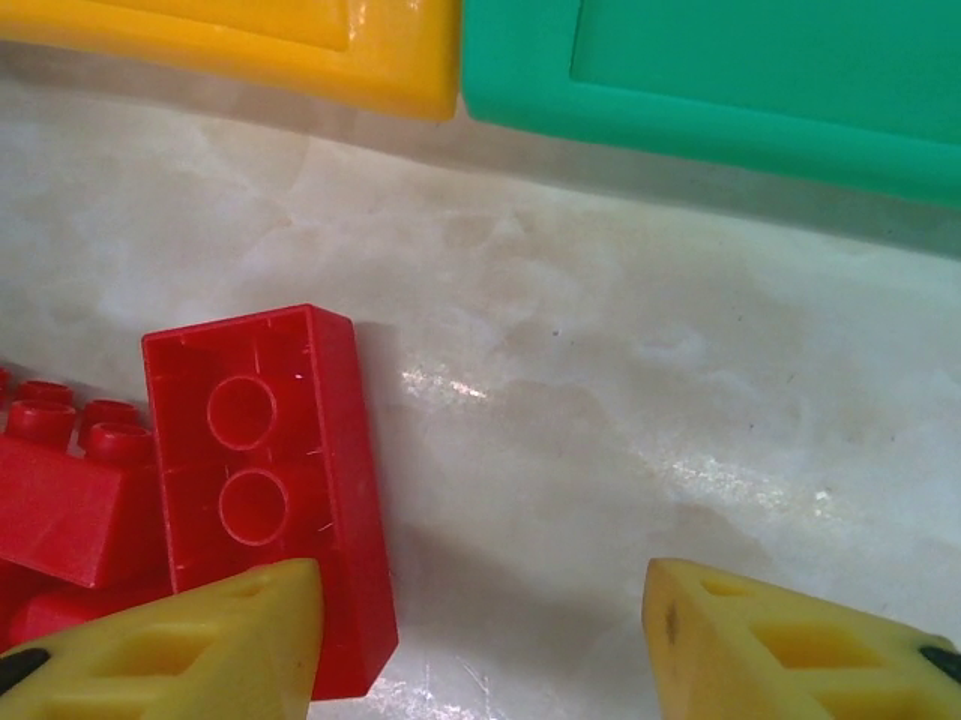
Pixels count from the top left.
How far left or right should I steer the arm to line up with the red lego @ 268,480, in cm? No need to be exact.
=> 4 cm left.
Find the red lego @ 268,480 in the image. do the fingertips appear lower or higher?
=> Lower.
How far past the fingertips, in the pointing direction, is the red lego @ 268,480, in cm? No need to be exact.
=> Approx. 1 cm.
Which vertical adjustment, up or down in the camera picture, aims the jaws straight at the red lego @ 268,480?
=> Up.
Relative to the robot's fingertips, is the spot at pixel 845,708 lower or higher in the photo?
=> Lower.
